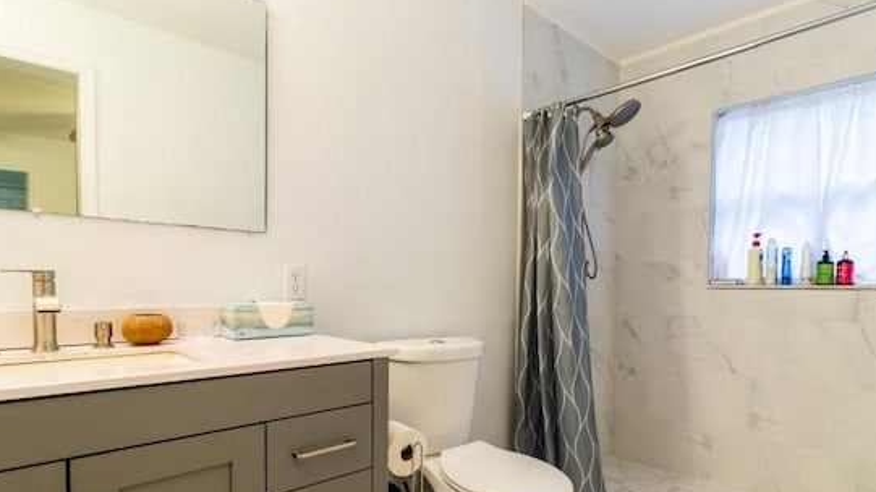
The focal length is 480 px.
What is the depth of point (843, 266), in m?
2.057
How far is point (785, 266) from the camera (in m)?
2.236
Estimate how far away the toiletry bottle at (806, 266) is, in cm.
218.4
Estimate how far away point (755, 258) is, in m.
2.318
